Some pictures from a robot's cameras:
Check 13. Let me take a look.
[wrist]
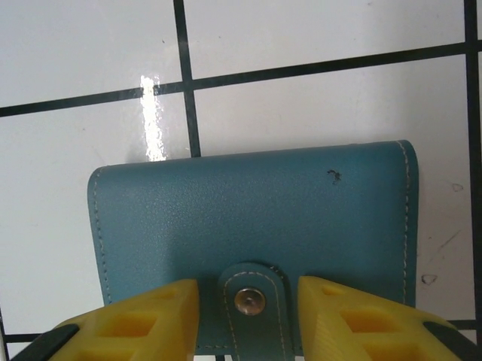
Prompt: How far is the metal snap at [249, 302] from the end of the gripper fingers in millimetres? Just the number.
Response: 3

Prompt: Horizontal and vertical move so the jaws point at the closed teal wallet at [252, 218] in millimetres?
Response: right: 2 and up: 22

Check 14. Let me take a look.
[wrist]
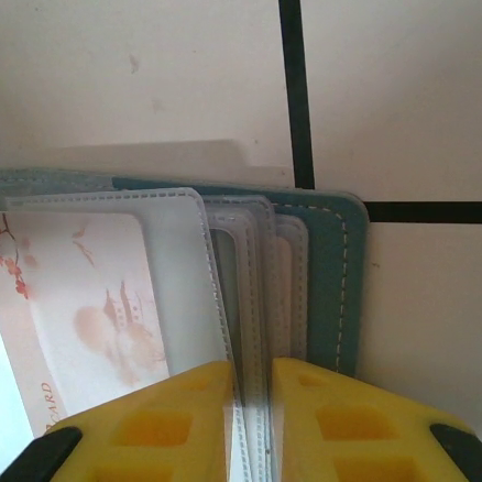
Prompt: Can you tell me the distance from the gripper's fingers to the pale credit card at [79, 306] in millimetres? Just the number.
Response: 45

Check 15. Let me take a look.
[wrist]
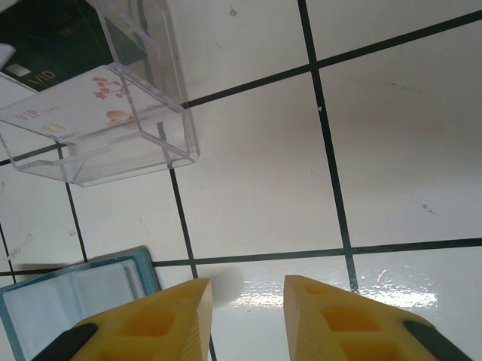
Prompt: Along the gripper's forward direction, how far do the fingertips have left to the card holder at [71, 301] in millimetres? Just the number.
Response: 97

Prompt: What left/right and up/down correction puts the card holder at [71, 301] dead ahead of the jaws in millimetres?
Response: left: 134 and down: 113

